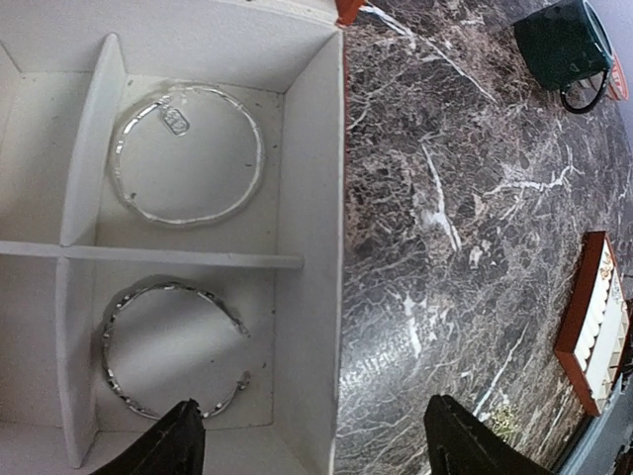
Query: Need to know the nearer one: the spot at pixel (268, 344) or the spot at pixel (418, 378). Reply in plain English.
Result: The nearer one is the spot at pixel (268, 344).
Query: What's the camera depth reading for the spot at pixel (84, 107)? Reply in plain English.
Result: Looks like 94 millimetres.
Query: I'd like the distance from the camera to the spot at pixel (134, 368). Reply in plain English.
Result: It's roughly 125 millimetres from the lens.
Query: Does the gap between the lens and the spot at pixel (203, 244) exceed 60 millimetres?
Result: Yes
